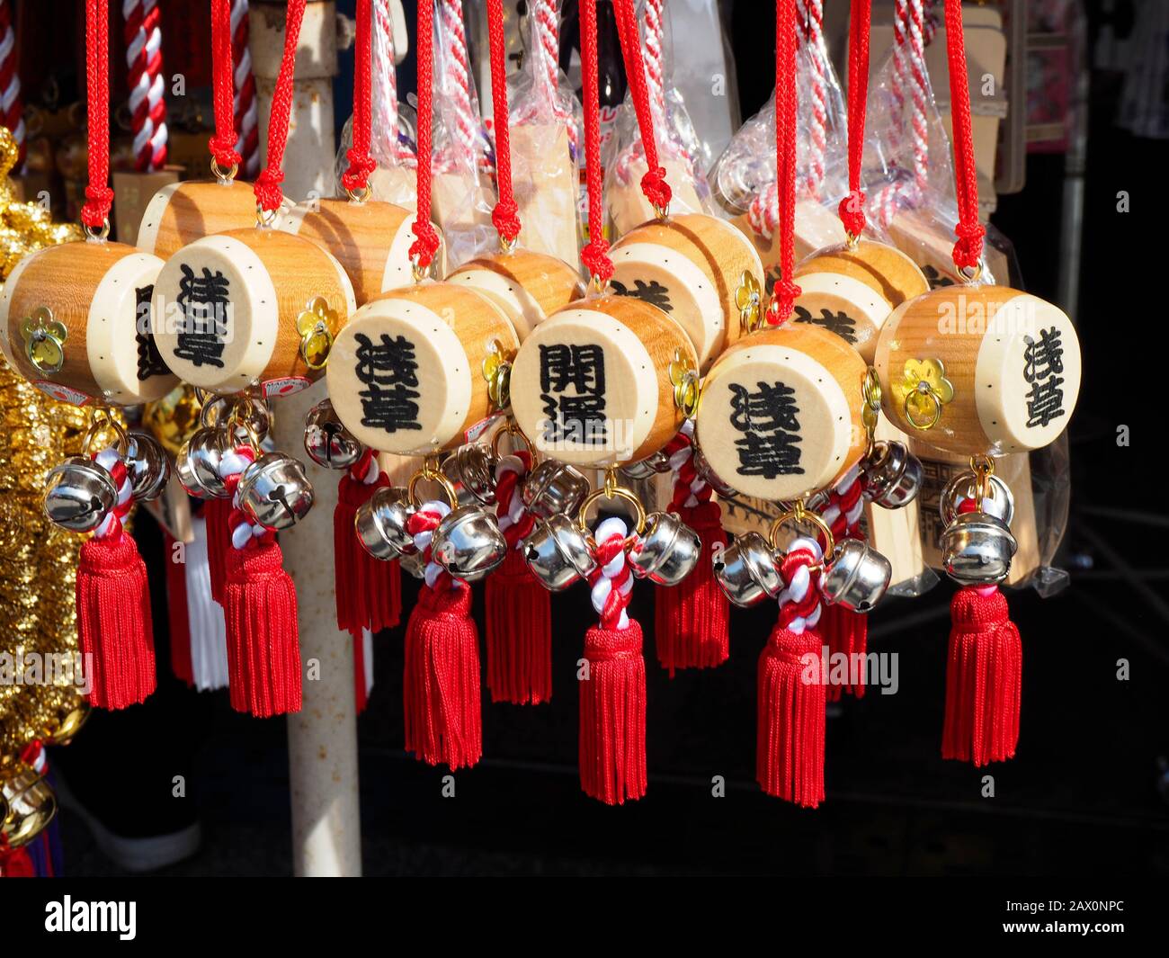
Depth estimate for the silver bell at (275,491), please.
46.3 cm
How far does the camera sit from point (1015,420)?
42.5 cm
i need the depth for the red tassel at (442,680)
46.5 cm
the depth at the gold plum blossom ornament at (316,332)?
45.0 cm
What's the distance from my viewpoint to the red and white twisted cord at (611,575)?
45.1 cm
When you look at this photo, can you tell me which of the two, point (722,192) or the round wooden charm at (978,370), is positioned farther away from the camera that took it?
Point (722,192)
